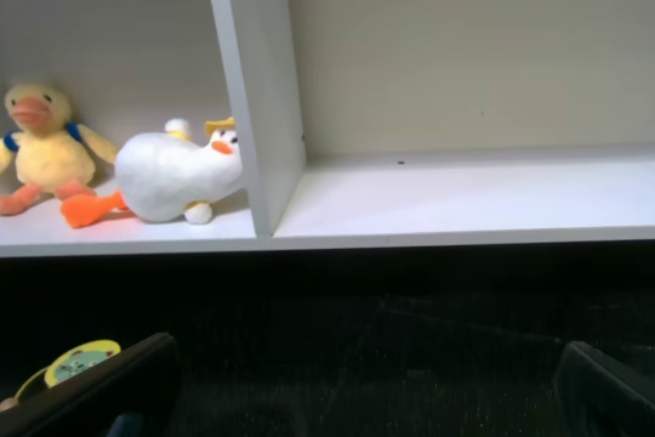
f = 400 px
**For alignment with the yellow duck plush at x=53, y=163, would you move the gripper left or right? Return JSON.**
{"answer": "left"}

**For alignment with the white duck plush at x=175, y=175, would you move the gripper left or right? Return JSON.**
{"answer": "left"}

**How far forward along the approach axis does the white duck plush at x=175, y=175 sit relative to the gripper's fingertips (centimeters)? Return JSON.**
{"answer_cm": 22.7}

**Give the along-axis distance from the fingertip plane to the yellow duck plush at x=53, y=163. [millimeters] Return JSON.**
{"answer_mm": 286}

